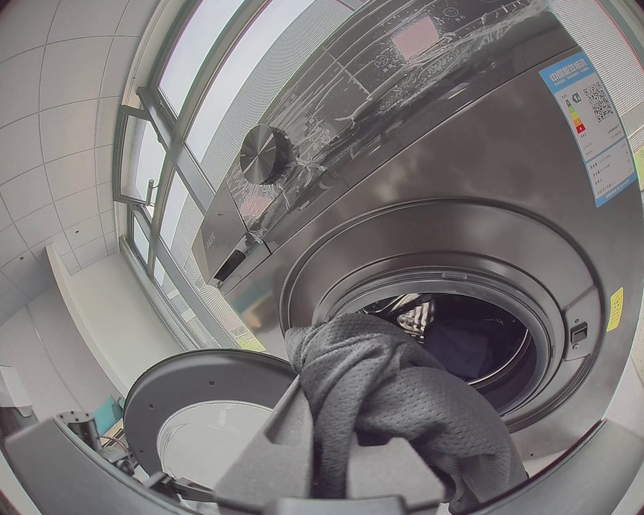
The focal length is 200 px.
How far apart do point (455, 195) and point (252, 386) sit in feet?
1.202

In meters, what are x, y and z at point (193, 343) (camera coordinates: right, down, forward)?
(-2.176, 1.448, 2.889)

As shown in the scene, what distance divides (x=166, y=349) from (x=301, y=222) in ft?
12.545

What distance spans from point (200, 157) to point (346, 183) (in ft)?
5.492

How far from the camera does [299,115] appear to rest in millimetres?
156

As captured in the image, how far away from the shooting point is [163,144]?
1242 mm

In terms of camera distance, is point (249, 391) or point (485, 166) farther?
point (249, 391)

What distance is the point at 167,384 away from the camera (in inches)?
9.36

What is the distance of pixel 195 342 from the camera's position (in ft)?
9.552

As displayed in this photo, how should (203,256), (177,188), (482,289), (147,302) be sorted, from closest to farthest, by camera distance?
(482,289)
(203,256)
(177,188)
(147,302)

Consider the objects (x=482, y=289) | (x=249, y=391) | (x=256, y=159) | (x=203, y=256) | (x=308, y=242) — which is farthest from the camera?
(x=203, y=256)

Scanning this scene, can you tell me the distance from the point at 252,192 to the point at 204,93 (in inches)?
61.04

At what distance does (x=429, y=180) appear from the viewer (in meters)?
0.137

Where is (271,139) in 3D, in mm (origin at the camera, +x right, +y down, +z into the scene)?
(-47, -110, 169)

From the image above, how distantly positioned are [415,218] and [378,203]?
0.034 meters

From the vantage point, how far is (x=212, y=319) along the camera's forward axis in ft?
7.452

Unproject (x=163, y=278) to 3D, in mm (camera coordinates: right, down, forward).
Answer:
(-2561, 326, 2731)

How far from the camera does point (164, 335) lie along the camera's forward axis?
2.692 m

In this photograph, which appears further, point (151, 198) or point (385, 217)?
point (151, 198)

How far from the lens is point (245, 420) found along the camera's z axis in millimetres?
254

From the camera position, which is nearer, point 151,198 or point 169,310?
point 151,198

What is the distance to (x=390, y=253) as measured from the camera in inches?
7.28

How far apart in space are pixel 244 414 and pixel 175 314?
11.862ft
